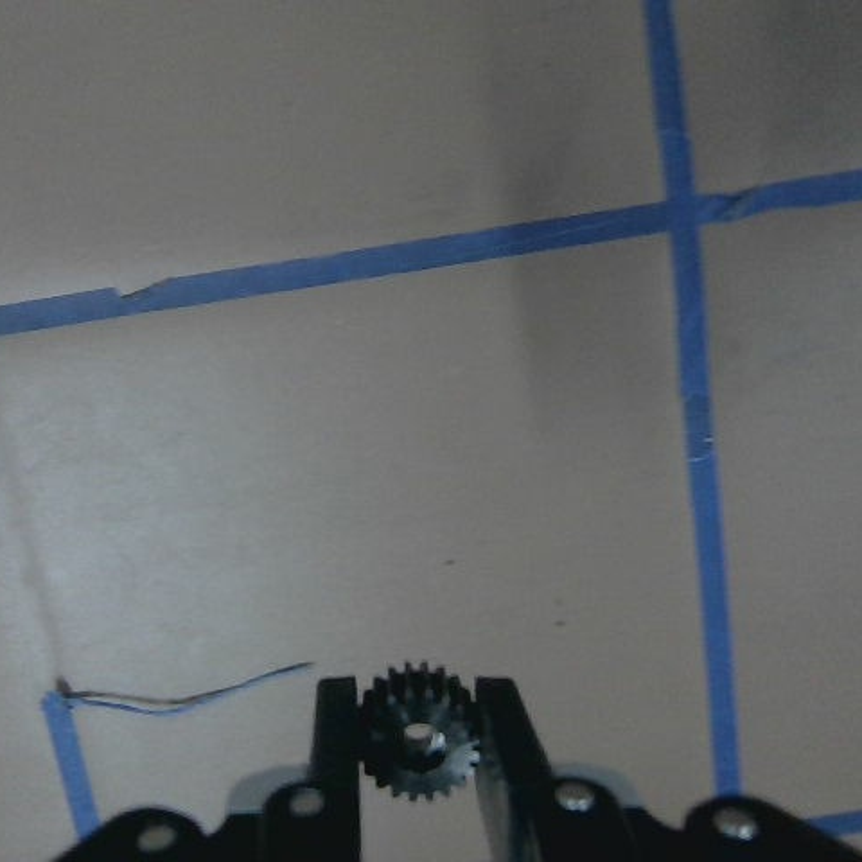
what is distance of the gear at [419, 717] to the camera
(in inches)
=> 5.6in, roughly.
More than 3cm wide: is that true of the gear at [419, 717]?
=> no
